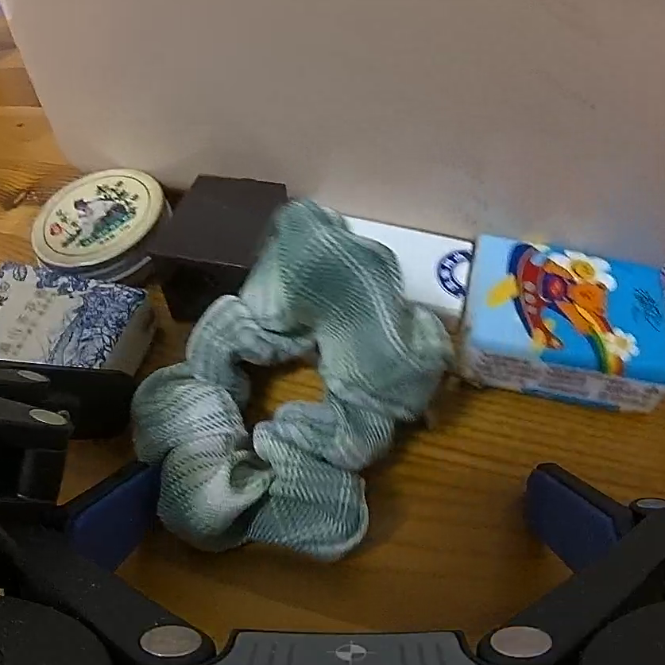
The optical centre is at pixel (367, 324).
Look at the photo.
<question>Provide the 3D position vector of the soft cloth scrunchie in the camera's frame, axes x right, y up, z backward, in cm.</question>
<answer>(-0.7, 1.0, -14.0)</answer>
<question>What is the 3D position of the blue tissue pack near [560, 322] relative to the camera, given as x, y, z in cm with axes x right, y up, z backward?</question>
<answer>(6.0, 0.2, -16.5)</answer>
